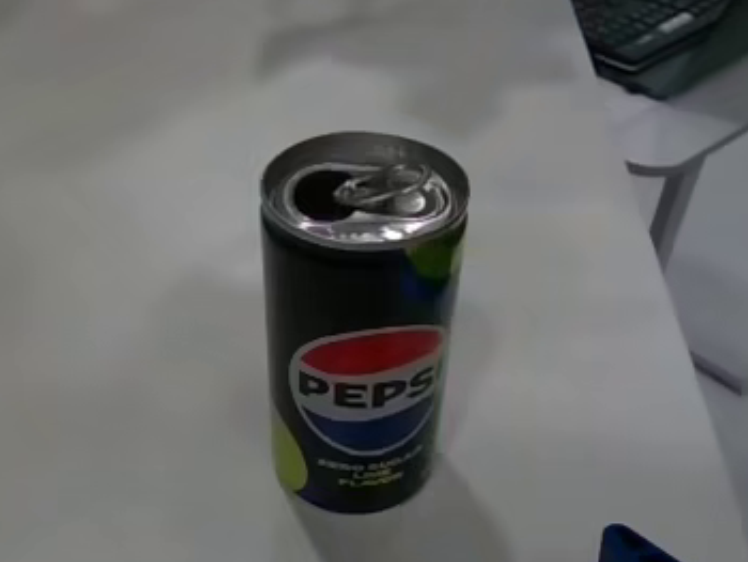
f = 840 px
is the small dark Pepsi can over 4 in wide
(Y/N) N
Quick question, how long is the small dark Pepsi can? 4.4 in
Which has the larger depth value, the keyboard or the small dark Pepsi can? the keyboard
